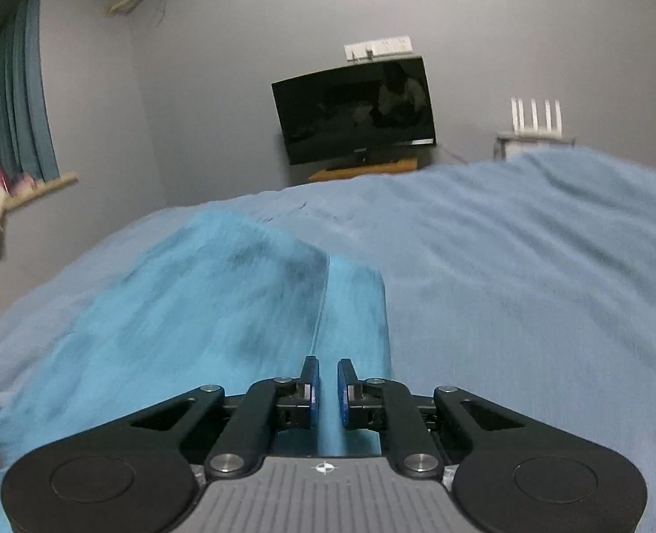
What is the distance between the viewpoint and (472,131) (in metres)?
1.591

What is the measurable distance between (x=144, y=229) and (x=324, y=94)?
1.203m

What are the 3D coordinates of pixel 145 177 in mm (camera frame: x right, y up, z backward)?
(-1366, 692, -2163)

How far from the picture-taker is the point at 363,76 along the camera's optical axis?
4.908 ft

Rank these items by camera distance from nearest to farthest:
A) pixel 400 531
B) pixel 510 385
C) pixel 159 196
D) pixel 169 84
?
pixel 400 531 < pixel 510 385 < pixel 169 84 < pixel 159 196

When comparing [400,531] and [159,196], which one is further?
[159,196]

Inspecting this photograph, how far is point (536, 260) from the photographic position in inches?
12.64

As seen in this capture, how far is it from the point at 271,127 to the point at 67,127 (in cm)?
140.2

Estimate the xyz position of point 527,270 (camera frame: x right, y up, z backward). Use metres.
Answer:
(0.215, -0.001, -0.310)

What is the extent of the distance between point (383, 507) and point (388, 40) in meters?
2.009

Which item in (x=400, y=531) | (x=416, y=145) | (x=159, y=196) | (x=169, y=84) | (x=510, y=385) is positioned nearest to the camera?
(x=400, y=531)

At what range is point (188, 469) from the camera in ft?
0.167

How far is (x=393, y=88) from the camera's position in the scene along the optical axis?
1.491 meters

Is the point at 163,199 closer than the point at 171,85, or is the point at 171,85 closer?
the point at 171,85

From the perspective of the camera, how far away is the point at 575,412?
15.6cm

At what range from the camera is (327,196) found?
2.297 ft

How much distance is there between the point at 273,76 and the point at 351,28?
21.90 inches

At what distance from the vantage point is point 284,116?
1.690 metres

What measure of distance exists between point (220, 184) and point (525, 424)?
231.3 centimetres

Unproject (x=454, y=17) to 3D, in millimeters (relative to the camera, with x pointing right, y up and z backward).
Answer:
(692, 1383, -1337)

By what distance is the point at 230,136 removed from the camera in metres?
1.993

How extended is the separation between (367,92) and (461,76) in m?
0.545

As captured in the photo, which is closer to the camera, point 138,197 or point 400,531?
point 400,531
